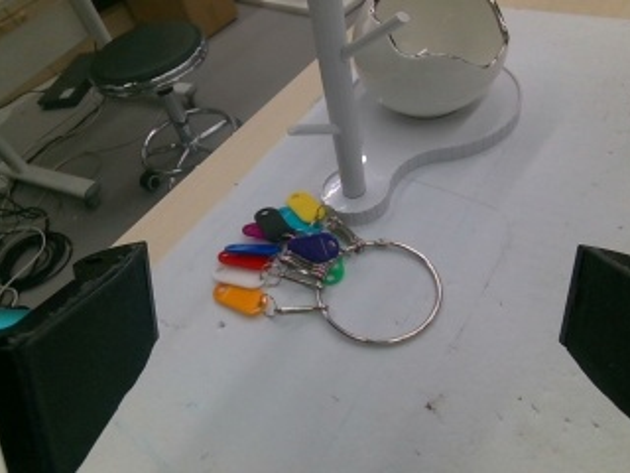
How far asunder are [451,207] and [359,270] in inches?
3.73

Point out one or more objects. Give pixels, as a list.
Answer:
- key ring (384, 292)

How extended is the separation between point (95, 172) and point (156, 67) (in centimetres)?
70.5

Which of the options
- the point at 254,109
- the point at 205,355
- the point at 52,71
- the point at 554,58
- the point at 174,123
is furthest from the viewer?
the point at 52,71

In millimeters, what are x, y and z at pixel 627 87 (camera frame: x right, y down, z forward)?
(296, -141, 401)

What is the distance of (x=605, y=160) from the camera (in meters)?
0.348

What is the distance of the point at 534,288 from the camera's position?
0.287m

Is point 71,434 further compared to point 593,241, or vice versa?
point 593,241

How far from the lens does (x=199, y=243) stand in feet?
1.205

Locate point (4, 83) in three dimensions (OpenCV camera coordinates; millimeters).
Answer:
(-1074, -529, 1457)

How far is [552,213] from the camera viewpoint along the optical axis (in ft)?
1.064

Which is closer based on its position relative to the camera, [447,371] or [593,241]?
[447,371]

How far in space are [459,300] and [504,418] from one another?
0.259 feet

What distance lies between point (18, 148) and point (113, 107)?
0.415 meters

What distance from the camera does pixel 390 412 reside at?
0.252m

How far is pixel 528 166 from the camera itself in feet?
1.178

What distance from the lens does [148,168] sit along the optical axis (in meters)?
1.368

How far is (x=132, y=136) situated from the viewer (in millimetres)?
1664
